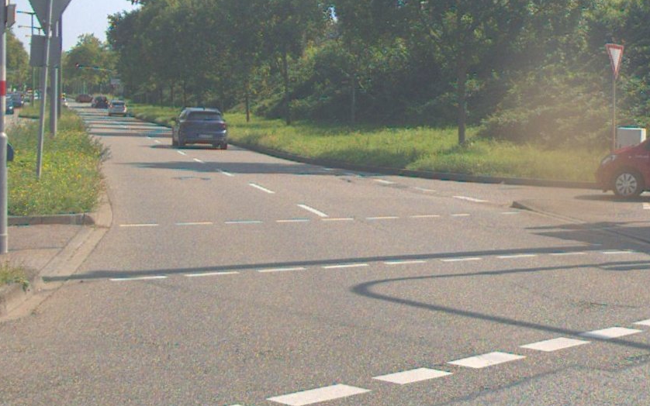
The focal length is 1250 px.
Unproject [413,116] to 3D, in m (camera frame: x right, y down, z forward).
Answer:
(3.58, -3.30, 50.21)

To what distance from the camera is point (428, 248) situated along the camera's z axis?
561 inches

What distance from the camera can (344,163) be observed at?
34.7 m

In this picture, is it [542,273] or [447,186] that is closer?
[542,273]

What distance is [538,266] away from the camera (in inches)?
489

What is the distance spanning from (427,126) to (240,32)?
2197cm

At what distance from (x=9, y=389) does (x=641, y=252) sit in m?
8.88

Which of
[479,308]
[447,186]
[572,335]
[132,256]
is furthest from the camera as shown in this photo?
[447,186]

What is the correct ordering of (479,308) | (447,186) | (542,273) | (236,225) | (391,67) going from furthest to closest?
(391,67) > (447,186) > (236,225) > (542,273) > (479,308)

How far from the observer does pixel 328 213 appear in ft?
60.6

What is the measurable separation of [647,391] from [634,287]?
4502mm

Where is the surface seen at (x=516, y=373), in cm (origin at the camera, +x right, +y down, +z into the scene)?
(113, 96, 740)

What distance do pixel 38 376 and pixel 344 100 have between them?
178 feet

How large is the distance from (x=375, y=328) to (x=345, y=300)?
4.32 feet

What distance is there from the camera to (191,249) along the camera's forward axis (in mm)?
14028

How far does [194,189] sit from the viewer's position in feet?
77.2

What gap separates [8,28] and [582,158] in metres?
18.2

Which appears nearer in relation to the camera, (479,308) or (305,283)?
(479,308)

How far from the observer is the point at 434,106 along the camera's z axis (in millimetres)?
47433

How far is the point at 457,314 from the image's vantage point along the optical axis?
967 cm

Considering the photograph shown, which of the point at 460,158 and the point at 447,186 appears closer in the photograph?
the point at 447,186

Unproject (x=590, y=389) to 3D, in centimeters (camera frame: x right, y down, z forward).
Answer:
(148, 99, 695)

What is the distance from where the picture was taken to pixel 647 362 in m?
7.72
